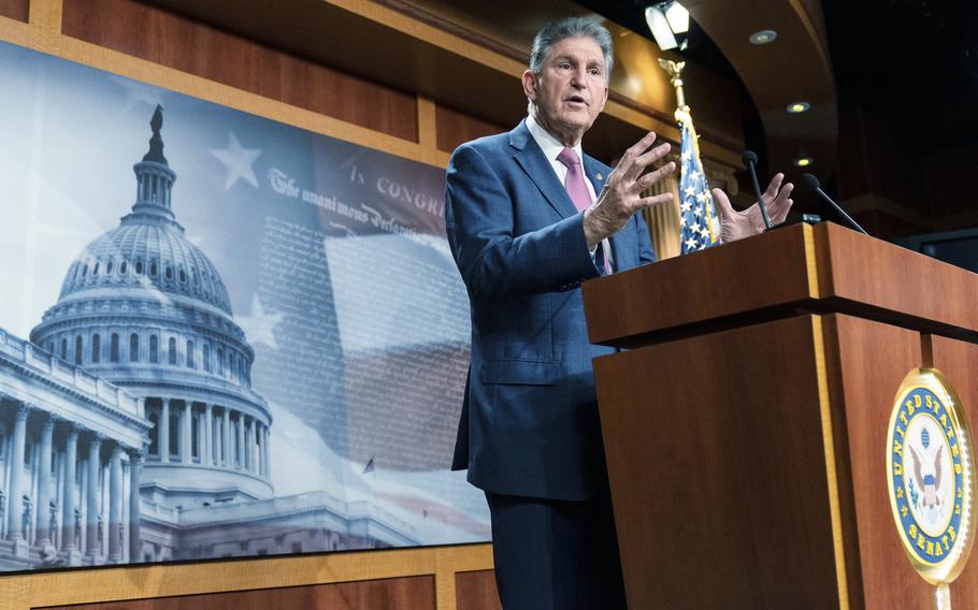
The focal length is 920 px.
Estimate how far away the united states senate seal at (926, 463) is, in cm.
112.3
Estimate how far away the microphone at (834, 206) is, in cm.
139.3
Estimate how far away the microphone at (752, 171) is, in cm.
147.8
